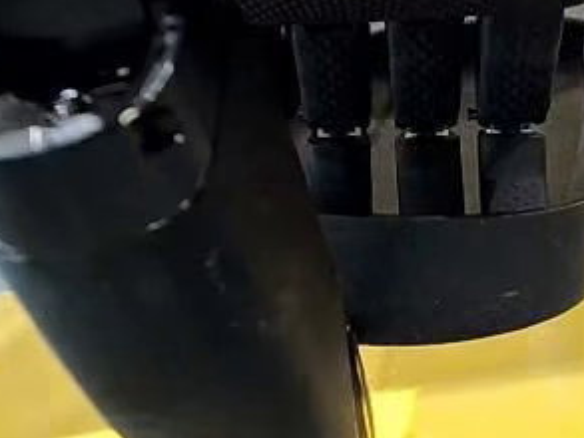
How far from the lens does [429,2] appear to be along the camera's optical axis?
2.54 inches

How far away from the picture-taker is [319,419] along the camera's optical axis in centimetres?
8.6

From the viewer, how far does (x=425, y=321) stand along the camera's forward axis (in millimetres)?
97

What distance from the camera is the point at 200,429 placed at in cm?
8.0

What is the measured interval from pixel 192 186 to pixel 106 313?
0.058 feet

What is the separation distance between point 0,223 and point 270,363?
0.034 meters

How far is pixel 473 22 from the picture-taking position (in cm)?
10.4

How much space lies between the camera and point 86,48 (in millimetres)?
62

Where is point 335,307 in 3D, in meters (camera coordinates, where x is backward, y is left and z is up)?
(-0.084, -0.006, -0.013)

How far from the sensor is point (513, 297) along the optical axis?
94 mm

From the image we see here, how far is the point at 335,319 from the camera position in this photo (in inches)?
3.32

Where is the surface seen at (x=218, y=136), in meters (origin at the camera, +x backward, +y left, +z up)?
(-0.063, 0.007, 0.008)

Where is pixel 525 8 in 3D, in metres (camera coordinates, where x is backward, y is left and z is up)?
(-0.066, -0.026, 0.024)

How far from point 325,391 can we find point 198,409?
0.059 feet

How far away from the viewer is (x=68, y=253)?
63mm
